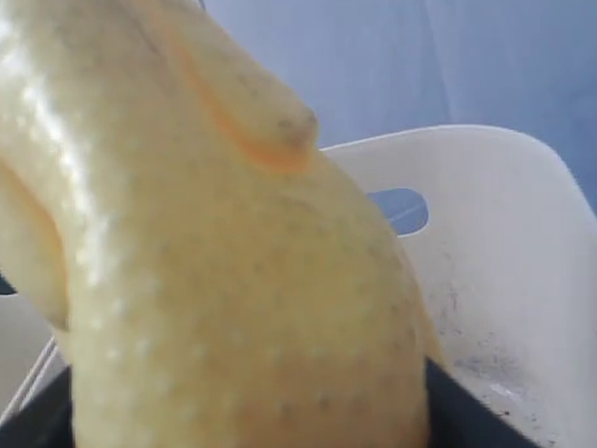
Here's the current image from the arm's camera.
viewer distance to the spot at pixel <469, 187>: 27.3 centimeters
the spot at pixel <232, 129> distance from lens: 9.6 centimeters
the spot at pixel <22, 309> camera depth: 37.5 centimeters
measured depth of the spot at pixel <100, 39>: 9.1 centimeters
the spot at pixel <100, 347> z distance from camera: 7.9 centimeters
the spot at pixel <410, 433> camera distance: 8.8 centimeters
